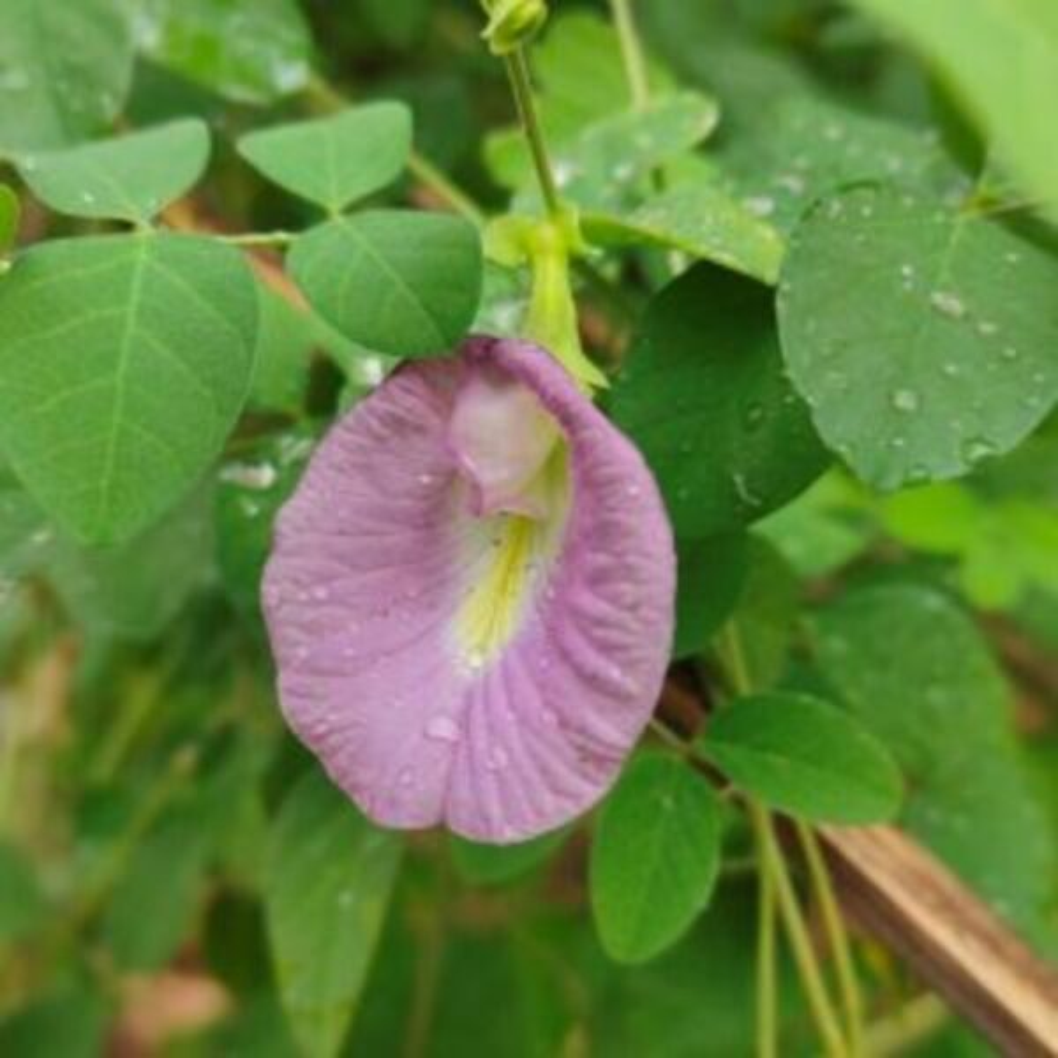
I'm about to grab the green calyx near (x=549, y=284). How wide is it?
about 0.6 cm
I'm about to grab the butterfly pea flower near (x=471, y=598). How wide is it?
about 3.4 cm
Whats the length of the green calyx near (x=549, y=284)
about 1.6 cm
